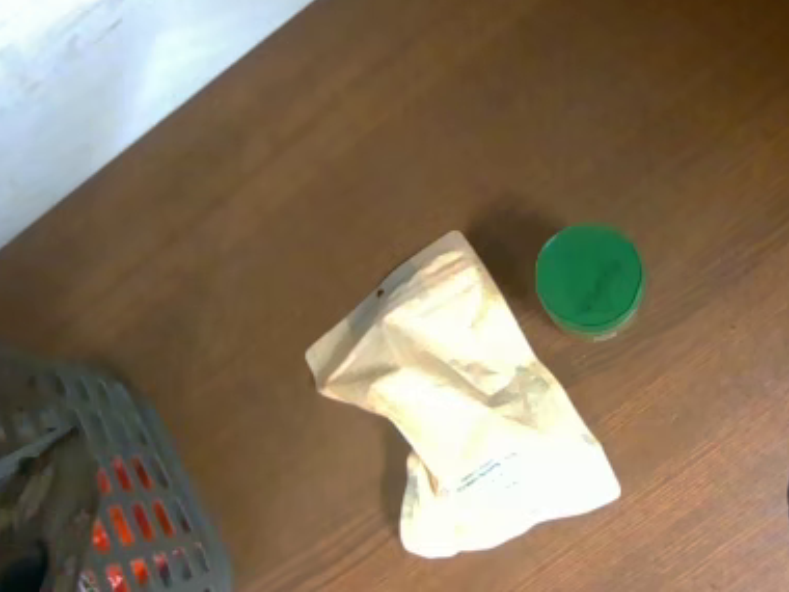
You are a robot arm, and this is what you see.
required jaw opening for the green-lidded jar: 6 cm
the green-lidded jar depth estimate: 42 cm
